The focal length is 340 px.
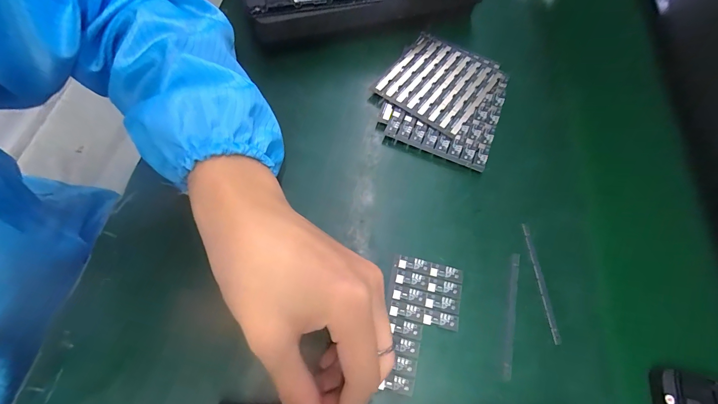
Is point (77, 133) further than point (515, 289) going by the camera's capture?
Yes

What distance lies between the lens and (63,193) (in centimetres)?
39.1

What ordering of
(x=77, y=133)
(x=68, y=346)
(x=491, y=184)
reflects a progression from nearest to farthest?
1. (x=68, y=346)
2. (x=491, y=184)
3. (x=77, y=133)

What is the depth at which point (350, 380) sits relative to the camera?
0.176 m

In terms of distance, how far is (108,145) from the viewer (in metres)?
1.077

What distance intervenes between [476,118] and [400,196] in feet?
0.368

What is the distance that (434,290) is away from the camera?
26.2 centimetres

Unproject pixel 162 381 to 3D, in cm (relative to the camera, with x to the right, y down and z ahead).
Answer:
(-13.0, 11.9, 22.7)

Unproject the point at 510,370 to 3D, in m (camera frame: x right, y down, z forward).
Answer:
(0.107, 0.119, 0.241)

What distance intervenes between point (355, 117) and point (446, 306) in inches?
7.58

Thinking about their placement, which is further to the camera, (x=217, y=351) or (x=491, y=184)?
(x=491, y=184)

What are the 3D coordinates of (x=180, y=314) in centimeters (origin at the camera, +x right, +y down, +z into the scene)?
(-12.9, 8.1, 24.6)

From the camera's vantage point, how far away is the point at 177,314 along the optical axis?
246 millimetres

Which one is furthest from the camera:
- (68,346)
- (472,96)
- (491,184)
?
(472,96)

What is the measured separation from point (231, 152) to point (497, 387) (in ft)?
0.779

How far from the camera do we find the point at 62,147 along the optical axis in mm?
1039

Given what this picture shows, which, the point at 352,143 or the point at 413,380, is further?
the point at 352,143

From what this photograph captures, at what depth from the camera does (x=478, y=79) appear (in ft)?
1.136

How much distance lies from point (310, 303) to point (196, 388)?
121mm

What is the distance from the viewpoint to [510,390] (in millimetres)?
234

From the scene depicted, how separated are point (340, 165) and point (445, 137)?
3.95 inches

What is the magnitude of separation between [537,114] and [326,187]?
222 millimetres

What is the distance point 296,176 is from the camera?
299 mm
